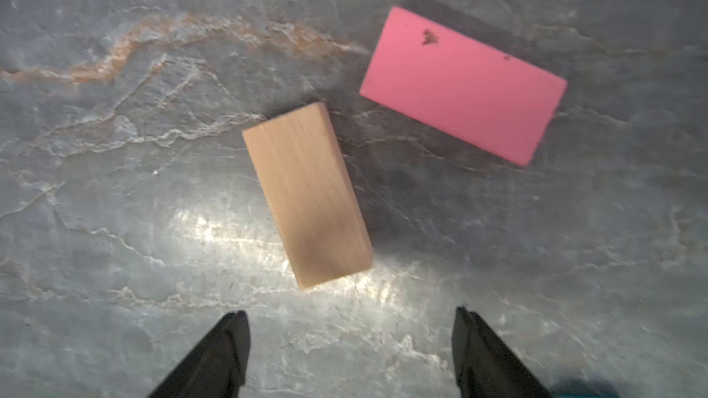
For the tan block at (307,193), the width is 31 mm.
Of the desk at (43,174) and the tan block at (307,193), the one sitting further away is the desk.
Relative to the camera, the pink block at (464,84) sits at a depth of 101 mm.
The true length of the tan block at (307,193), not its pixel size, is 59 mm.
